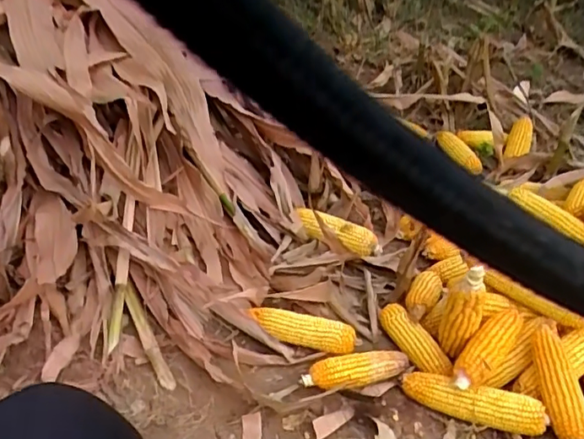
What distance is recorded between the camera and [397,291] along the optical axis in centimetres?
101.5

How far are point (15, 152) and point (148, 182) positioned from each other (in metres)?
0.254

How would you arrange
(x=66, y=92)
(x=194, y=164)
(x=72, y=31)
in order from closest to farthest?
(x=66, y=92)
(x=72, y=31)
(x=194, y=164)

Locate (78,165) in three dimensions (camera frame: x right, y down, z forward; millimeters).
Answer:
(-394, -101, 1026)

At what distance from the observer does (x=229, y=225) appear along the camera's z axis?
1.058 metres

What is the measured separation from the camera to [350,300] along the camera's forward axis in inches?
40.15

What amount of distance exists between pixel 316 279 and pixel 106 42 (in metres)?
0.589

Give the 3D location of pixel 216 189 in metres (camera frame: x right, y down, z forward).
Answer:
(-0.142, -0.056, 1.040)

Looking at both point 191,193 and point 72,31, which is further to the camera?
point 191,193

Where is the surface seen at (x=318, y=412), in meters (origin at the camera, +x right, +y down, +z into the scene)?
(0.041, 0.299, 0.861)

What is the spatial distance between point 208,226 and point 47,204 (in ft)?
0.949

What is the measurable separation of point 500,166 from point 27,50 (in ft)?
3.239

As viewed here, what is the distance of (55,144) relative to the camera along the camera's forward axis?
1011 mm

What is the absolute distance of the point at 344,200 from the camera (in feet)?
3.771

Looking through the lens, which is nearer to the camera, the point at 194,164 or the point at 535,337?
the point at 535,337

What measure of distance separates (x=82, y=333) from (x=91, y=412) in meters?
0.582

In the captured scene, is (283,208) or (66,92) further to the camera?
(283,208)

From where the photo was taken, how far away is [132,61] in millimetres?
866

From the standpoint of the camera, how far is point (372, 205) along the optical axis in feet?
3.727

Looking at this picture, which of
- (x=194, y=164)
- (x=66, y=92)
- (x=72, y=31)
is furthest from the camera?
(x=194, y=164)

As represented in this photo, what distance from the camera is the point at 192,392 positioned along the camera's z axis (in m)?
0.883

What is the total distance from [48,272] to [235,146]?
1.444 ft

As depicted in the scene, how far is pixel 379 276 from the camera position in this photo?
1062mm
